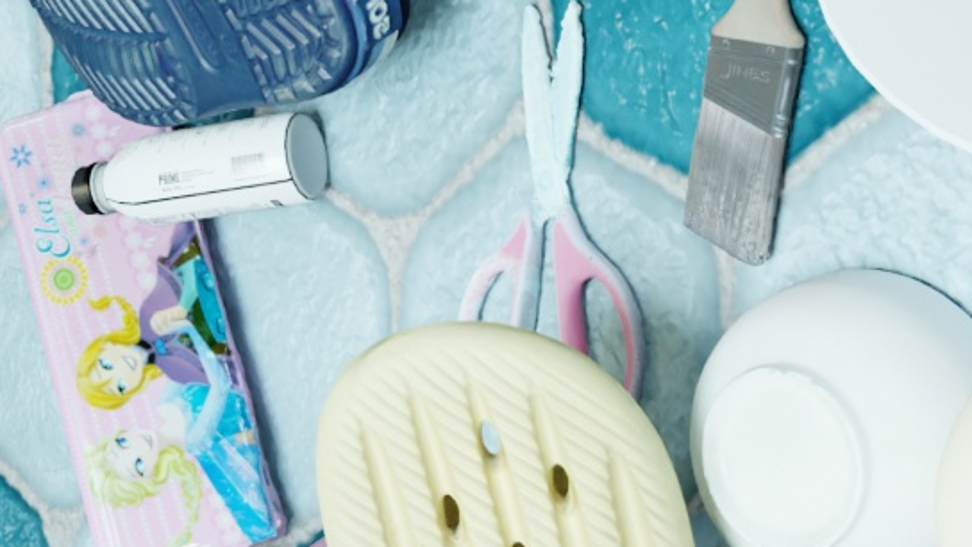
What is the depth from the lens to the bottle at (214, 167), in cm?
73.3
